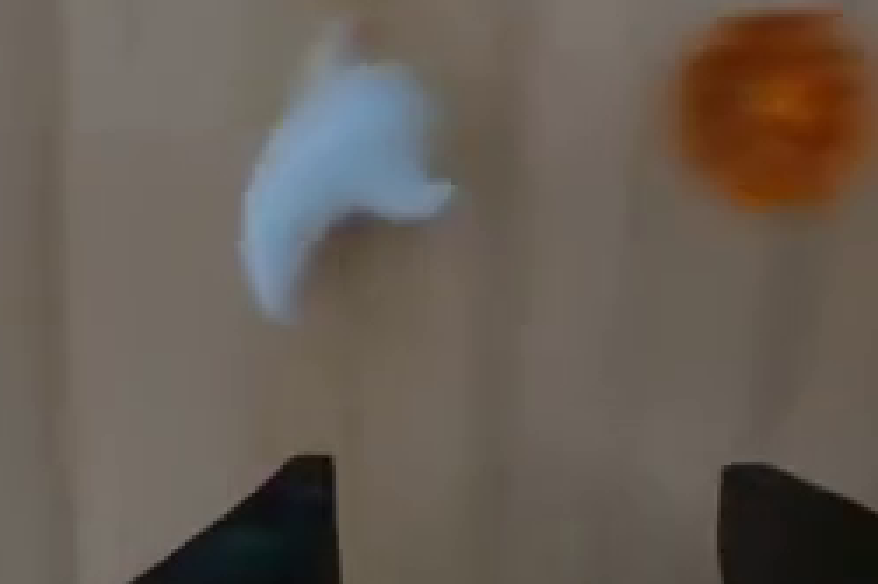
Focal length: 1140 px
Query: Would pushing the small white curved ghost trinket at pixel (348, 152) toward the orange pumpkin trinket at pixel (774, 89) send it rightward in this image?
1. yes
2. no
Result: 1. yes
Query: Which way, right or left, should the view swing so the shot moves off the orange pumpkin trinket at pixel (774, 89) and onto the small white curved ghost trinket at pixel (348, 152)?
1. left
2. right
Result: 1. left
